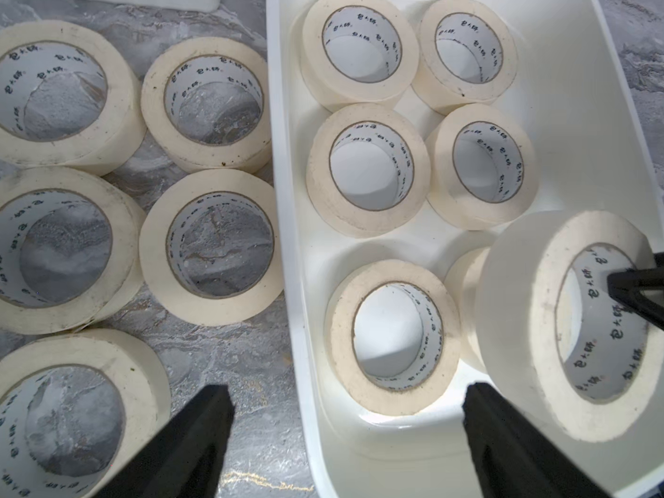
For a robot that picked up the shallow off-white plastic storage box at pixel (x=390, y=467), which way would it carry it to reach the tape roll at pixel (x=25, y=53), left or right in the frame? Left.
vertically in the picture, does the tape roll go down or up to reach the shallow off-white plastic storage box at pixel (x=390, y=467)? Down.
